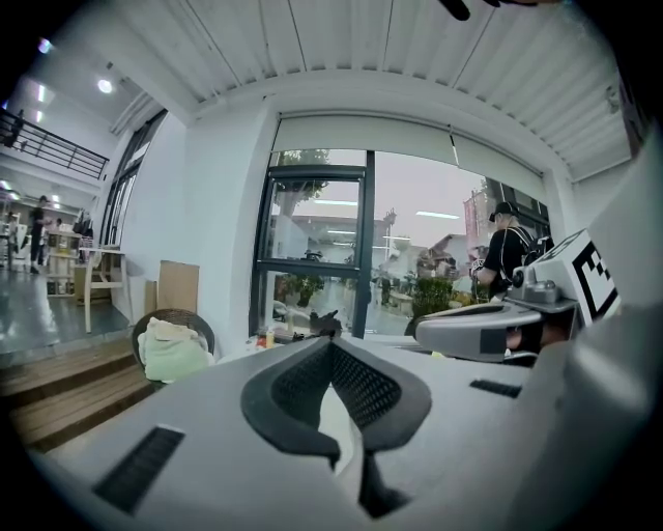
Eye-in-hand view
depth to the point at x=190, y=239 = 42 in
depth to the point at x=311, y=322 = 53 in
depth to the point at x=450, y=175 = 47 in
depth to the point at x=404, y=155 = 45 in
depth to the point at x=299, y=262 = 49 in
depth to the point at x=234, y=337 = 40 in
